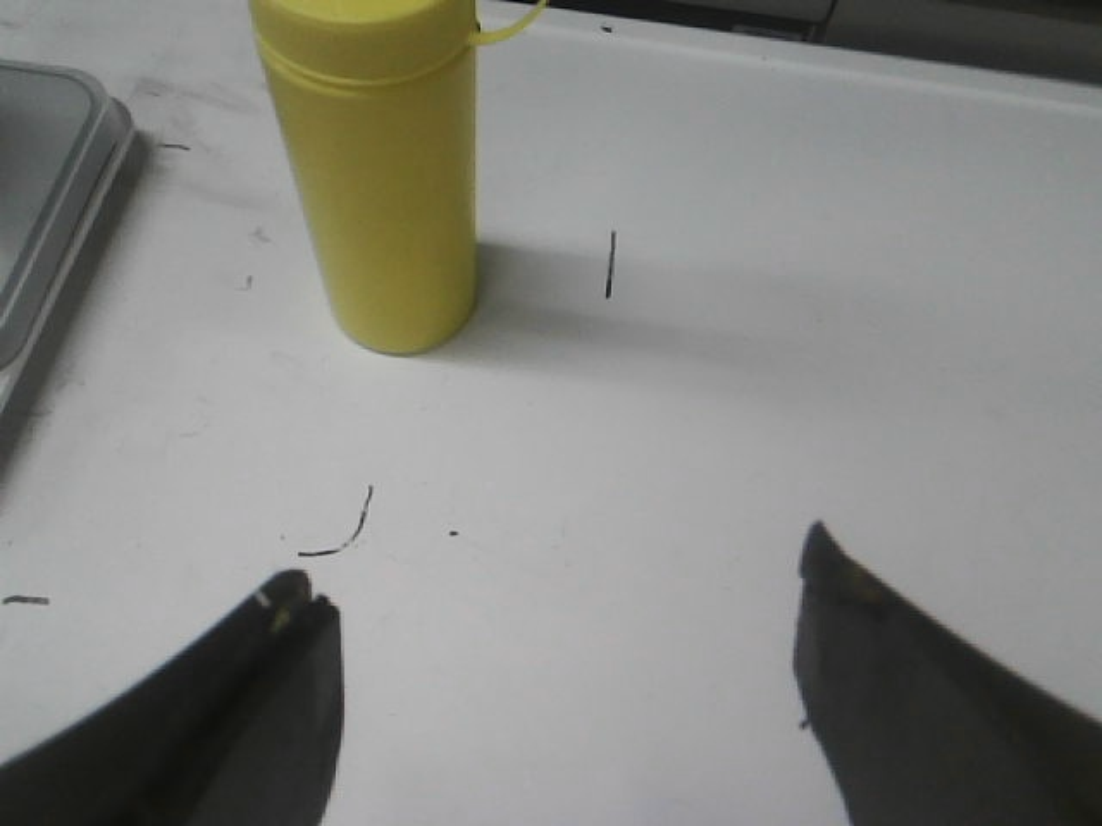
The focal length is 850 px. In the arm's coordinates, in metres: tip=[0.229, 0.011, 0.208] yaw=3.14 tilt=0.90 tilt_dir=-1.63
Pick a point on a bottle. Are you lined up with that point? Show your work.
Bottle: pixel (369, 76)
Going straight down, the gripper lands at: (531, 787)
Gap right in the picture: about -0.046 m
Gap up in the picture: about 0.156 m
Picture right, in the arm's axes = (cos(yaw), sin(yaw)) = (cos(3.14), sin(3.14)) = (-1.000, 0.002)
Picture up, in the arm's axes = (-sin(yaw), cos(yaw)) = (-0.002, -1.000)
Move = gap right * picture right + gap up * picture up = -0.046 * (-1.000, 0.002) + 0.156 * (-0.002, -1.000) = (0.046, -0.156) m
Goal = tip + move = (0.229, 0.011) + (0.046, -0.156) = (0.275, -0.145) m
Length of the move = sqrt(0.046^2 + (-0.156)^2) = 0.163 m
Lined up (within 0.02 m)? 0.163 >= 0.02, so no
